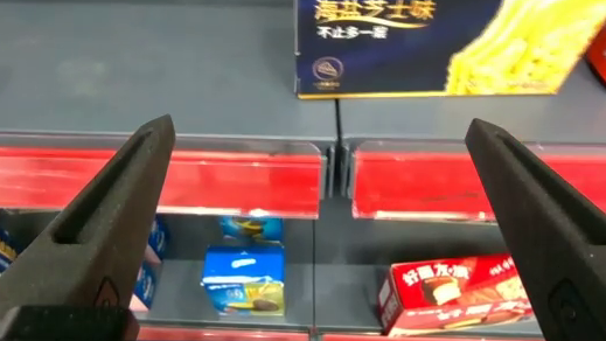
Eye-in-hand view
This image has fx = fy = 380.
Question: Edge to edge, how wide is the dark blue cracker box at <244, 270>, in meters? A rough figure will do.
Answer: 0.10 m

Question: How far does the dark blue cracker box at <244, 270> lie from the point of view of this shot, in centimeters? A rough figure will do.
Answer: 45 cm

